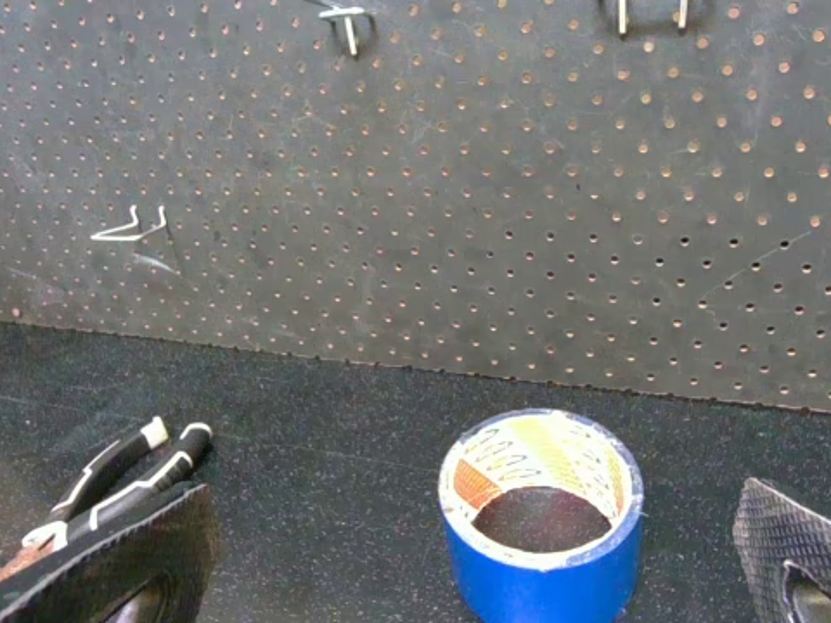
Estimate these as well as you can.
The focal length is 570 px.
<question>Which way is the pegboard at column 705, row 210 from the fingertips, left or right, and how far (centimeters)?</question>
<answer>right: 12 centimeters</answer>
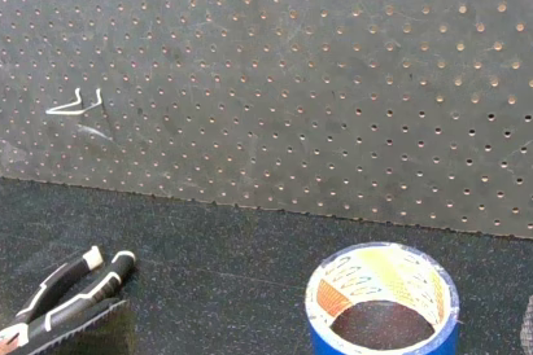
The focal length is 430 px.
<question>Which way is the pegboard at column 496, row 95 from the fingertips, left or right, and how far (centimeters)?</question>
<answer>right: 12 centimeters</answer>
